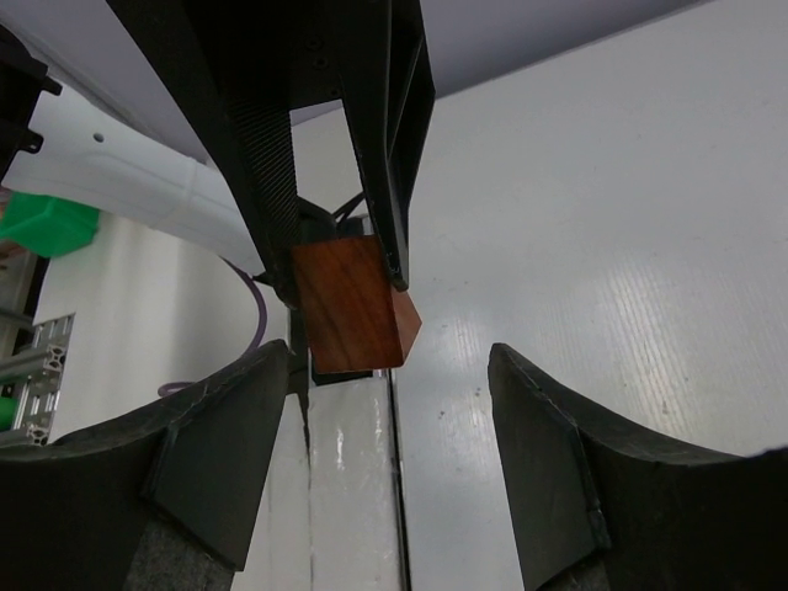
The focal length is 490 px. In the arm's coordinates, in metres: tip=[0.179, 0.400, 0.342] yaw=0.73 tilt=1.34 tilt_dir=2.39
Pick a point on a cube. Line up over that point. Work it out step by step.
Cube: pixel (351, 304)
Going straight down, the gripper lands at: (386, 353)
Gap right in the picture ≈ -0.006 m
Gap up in the picture ≈ 0.012 m
Picture right, in the arm's axes = (cos(yaw), sin(yaw)) = (cos(0.73), sin(0.73)) = (0.745, 0.667)
Picture up, in the arm's axes = (-sin(yaw), cos(yaw)) = (-0.667, 0.745)
Move = gap right × picture right + gap up × picture up = -0.006 × (0.745, 0.667) + 0.012 × (-0.667, 0.745) = (-0.012, 0.005) m
New position = tip + move = (0.179, 0.400) + (-0.012, 0.005) = (0.167, 0.405) m
Distance to move = √((-0.012)² + 0.005²) = 0.013 m
Already lined up (within 0.02 m)? 0.013 < 0.02, so yes
